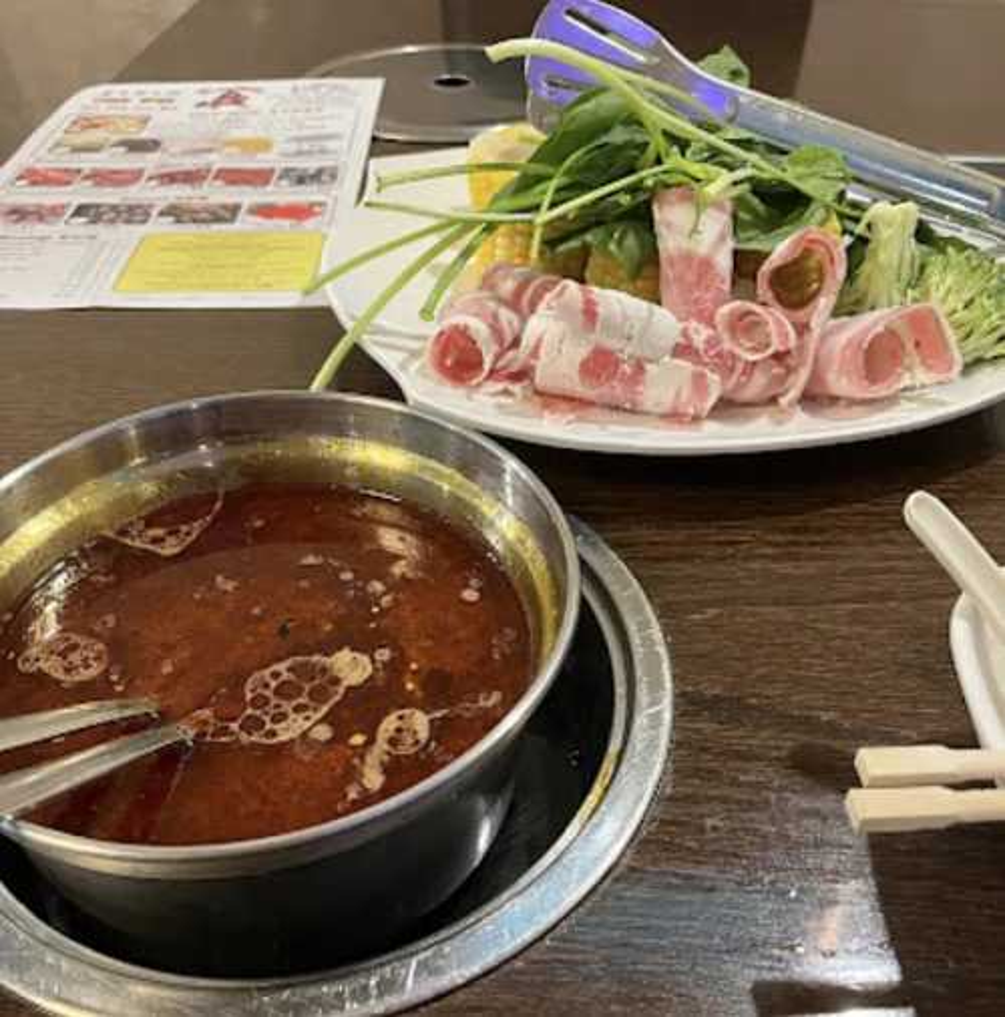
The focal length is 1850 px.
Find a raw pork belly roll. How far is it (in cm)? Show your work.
Pixel: (624, 378)
Edges: (537, 360), (716, 398)
Span in pixels = √((716 - 537)² + (398 - 360)²) = 183 px
Physical span ≈ 7.3 cm
Distance = focal length · physical span / span in pixels = 1850 · 7.3 / 183 = 73.8 cm
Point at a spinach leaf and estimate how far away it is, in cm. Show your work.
Pixel: (581, 125)
Edges: (519, 187), (620, 95)
Span in pixels = √((620 - 519)² + (187 - 95)²) = 137 px
Physical span ≈ 6.0 cm
Distance = focal length · physical span / span in pixels = 1850 · 6.0 / 137 = 81.0 cm
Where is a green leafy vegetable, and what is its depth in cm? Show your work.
Pixel: (885, 258)
Edges: (867, 310), (903, 201)
Span in pixels = √((903 - 867)² + (310 - 201)²) = 115 px
Physical span ≈ 4.9 cm
Distance = focal length · physical span / span in pixels = 1850 · 4.9 / 115 = 78.8 cm
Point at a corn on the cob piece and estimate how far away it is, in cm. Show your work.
Pixel: (487, 189)
Edges: (491, 131), (525, 264)
Span in pixels = √((525 - 491)² + (264 - 131)²) = 137 px
Physical span ≈ 6.5 cm
Distance = focal length · physical span / span in pixels = 1850 · 6.5 / 137 = 87.8 cm
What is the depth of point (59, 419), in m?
0.782
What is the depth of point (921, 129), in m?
1.059
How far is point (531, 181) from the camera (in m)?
0.822
